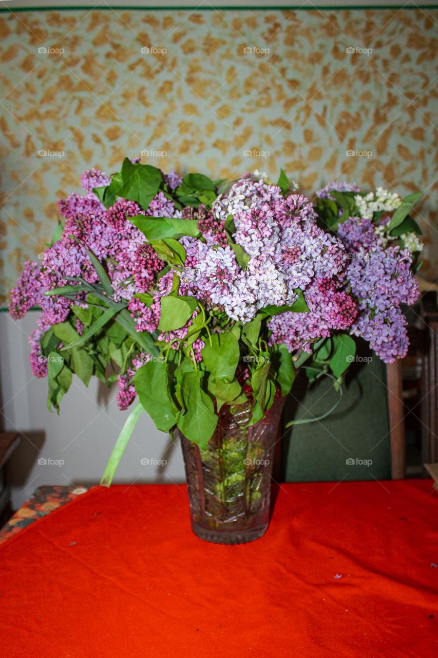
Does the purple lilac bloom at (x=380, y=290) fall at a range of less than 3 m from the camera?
Yes.

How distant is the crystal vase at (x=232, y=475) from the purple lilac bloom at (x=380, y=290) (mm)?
Roughly 371 mm.

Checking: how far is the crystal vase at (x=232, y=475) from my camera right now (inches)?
Roughly 50.2 in.

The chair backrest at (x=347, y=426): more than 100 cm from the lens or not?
Yes.

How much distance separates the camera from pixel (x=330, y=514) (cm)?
Roughly 143.0 cm.

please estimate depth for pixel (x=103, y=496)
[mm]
Roughly 1503 mm.

